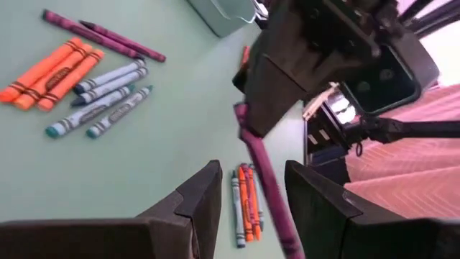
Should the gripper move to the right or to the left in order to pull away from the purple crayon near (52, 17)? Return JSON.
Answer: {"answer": "right"}
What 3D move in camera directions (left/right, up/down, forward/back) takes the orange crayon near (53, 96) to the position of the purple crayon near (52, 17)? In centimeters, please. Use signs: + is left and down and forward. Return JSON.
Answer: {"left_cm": 1.9, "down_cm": -7.3, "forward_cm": 2.3}
